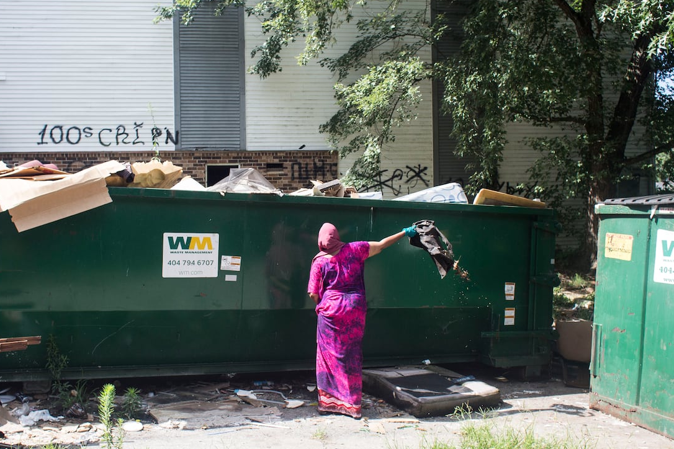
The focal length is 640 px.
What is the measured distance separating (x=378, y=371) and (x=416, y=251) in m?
1.07

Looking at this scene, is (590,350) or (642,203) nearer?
(642,203)

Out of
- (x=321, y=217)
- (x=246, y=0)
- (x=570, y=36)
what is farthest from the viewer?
(x=246, y=0)

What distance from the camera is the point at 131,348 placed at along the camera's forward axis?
4787 millimetres

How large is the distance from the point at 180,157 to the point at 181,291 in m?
7.44

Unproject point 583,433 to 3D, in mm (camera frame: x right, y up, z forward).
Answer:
(1699, -1447, 4538)

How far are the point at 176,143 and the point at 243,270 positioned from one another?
7372mm

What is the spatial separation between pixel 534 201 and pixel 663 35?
2486 mm

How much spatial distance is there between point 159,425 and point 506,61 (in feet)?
20.9

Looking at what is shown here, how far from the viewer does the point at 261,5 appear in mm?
11372

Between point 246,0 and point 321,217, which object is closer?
point 321,217

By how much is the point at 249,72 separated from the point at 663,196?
8.47 meters

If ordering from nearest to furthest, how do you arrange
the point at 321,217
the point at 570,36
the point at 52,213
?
the point at 52,213 < the point at 321,217 < the point at 570,36

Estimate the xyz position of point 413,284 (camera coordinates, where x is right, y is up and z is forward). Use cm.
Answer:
(65, -52, 555)

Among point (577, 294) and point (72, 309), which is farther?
point (577, 294)

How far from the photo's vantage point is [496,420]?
4.86 m

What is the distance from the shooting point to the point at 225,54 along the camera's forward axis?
11.9 m

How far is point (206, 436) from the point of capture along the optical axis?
4178 millimetres

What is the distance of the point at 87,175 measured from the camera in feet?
14.6

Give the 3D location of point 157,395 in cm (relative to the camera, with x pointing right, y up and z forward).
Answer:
(-142, -135, 496)

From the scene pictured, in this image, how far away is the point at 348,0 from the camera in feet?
35.1

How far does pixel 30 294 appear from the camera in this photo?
175 inches

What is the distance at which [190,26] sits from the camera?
11.8m
